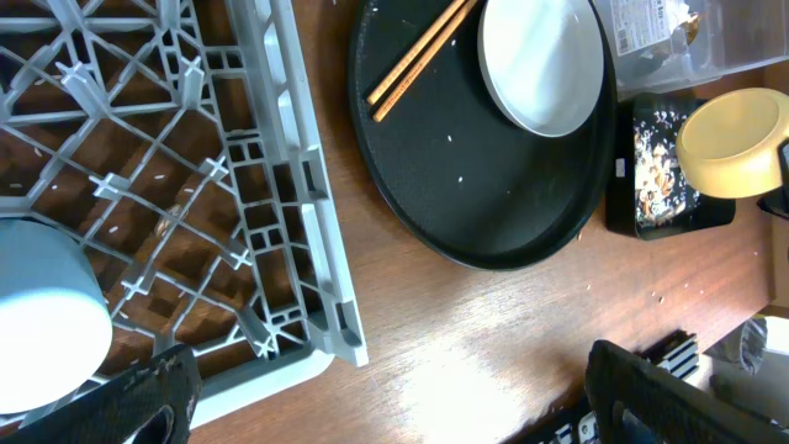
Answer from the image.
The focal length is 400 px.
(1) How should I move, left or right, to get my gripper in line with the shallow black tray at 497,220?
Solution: Right
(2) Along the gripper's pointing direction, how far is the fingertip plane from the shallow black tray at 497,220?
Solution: Approximately 325 millimeters
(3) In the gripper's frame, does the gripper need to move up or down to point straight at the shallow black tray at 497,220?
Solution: Down
